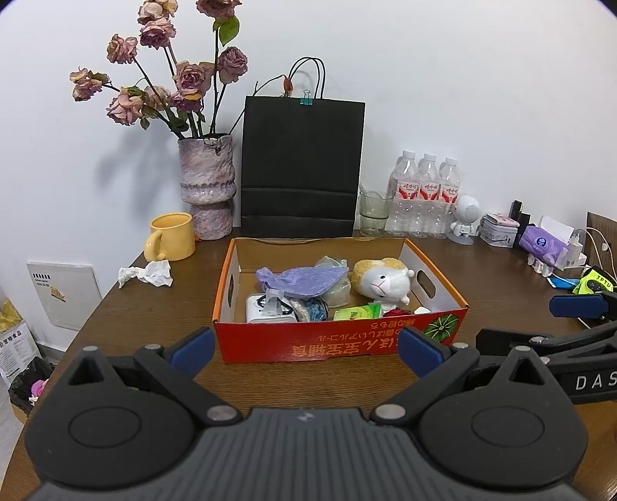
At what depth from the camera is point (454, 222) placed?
0.746 meters

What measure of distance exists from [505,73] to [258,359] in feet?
3.137

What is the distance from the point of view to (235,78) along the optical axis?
0.460m

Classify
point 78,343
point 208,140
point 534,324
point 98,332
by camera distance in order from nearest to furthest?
point 78,343
point 98,332
point 534,324
point 208,140

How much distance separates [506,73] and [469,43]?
0.492 ft

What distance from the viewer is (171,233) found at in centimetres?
53.3

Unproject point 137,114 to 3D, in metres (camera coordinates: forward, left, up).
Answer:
(0.418, 0.314, 0.267)

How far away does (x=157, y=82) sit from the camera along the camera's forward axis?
564mm

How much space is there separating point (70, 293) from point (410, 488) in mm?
1234

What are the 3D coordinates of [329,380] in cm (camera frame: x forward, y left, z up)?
(32.5, -2.8, -14.8)

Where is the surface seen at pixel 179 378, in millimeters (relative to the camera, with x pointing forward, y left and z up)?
(72, 36, -34)

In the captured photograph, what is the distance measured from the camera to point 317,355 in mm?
346

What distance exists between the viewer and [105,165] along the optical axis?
653 millimetres

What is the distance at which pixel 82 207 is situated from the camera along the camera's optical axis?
0.700m

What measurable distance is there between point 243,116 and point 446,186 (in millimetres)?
547

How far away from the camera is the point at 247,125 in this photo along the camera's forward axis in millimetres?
546

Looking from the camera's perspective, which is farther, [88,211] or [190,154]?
[88,211]

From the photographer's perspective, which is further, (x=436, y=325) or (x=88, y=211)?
(x=88, y=211)

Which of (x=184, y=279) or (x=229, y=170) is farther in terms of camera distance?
(x=229, y=170)

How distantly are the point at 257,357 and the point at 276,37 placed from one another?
2.239 feet

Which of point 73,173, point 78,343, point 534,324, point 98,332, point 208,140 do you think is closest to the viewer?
point 78,343

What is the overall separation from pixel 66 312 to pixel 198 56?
108.2 cm

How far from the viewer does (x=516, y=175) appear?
712 mm
